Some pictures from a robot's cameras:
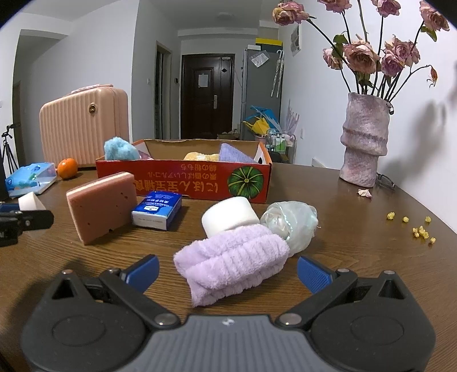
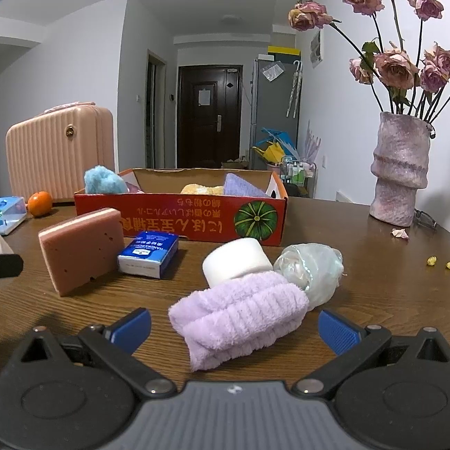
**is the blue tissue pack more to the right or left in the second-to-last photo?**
left

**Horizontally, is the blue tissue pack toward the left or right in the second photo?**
left

